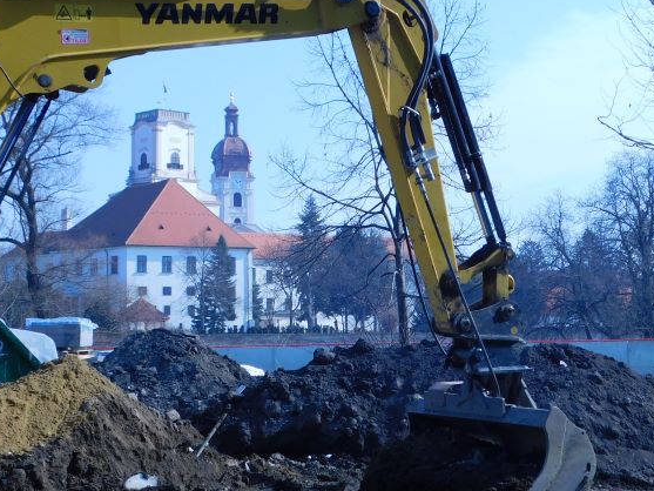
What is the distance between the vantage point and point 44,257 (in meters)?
40.5

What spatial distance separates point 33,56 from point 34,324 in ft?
40.1

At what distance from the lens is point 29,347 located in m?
13.8

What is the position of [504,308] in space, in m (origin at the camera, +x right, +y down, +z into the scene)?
(1.23, 0.43, 7.73)

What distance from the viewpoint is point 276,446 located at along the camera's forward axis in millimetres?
12903

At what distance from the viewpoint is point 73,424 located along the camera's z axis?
10368 millimetres

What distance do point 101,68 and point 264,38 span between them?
124 cm

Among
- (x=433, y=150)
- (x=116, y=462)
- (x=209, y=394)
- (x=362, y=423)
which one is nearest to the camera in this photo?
(x=433, y=150)

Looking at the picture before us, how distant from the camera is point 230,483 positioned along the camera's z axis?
10.7 m

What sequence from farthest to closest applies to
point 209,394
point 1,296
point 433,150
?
point 1,296
point 209,394
point 433,150

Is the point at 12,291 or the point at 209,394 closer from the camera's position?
the point at 209,394

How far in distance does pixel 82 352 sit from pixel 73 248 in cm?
3288

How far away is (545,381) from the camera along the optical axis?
1377 centimetres

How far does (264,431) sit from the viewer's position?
12993 mm

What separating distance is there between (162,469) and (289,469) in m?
1.57

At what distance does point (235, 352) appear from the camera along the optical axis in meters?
25.7

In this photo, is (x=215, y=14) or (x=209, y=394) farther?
(x=209, y=394)

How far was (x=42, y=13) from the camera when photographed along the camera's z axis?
614 centimetres

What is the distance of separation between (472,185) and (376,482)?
244 cm

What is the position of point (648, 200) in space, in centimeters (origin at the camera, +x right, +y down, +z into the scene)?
(1292, -183, 4490)

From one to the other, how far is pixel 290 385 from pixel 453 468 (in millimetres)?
5780

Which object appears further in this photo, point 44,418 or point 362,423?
point 362,423

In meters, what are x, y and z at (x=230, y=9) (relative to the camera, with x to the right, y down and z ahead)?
(-0.61, -1.49, 6.92)
